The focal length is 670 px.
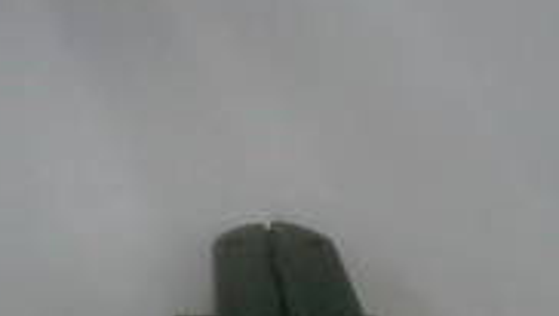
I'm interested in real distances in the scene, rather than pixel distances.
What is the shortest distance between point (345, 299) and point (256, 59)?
0.067 meters

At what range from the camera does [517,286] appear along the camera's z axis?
0.118 meters

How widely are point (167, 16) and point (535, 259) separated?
0.085 metres

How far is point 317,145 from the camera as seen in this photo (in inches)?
5.09

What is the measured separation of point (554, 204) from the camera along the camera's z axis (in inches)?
4.94

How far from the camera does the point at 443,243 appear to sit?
121 millimetres

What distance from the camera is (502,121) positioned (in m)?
0.133

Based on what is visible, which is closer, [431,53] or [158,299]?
[158,299]

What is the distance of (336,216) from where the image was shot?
0.404 feet

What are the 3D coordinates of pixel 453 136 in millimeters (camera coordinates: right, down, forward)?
(32, -4, 131)

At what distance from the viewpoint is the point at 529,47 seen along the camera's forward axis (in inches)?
5.52

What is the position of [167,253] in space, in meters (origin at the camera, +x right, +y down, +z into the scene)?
(-0.020, 0.017, 0.119)

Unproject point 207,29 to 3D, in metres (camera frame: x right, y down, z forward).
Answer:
(-0.015, -0.026, 0.140)

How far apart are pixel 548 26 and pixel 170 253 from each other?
0.088 metres

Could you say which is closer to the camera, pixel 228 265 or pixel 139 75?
pixel 228 265

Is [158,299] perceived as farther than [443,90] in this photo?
No

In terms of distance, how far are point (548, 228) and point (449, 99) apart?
0.099 feet

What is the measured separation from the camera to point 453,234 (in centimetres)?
12.2

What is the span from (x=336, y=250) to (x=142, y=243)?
1.37 inches

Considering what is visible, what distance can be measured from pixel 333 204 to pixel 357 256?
11 millimetres

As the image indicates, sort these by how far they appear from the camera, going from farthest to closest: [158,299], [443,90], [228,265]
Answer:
[443,90] → [158,299] → [228,265]

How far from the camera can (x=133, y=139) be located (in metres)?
0.129

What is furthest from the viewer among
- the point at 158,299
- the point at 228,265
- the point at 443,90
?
the point at 443,90
